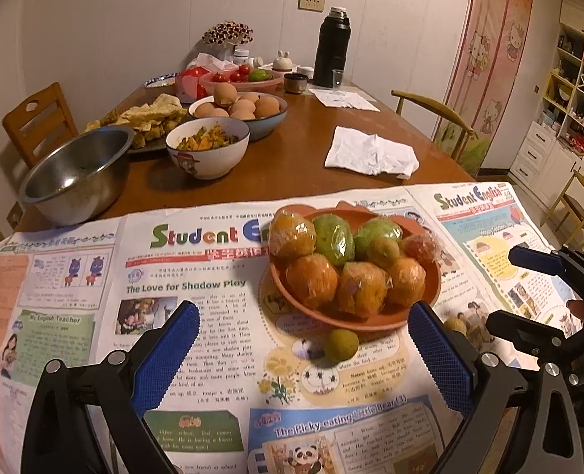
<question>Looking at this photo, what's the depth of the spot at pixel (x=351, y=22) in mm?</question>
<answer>888</answer>
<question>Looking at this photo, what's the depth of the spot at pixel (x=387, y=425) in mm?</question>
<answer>142</answer>
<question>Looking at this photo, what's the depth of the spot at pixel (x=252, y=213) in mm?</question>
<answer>281</answer>
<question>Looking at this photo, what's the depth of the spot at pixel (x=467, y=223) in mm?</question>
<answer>316</answer>
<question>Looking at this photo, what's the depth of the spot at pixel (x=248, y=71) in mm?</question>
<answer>582</answer>
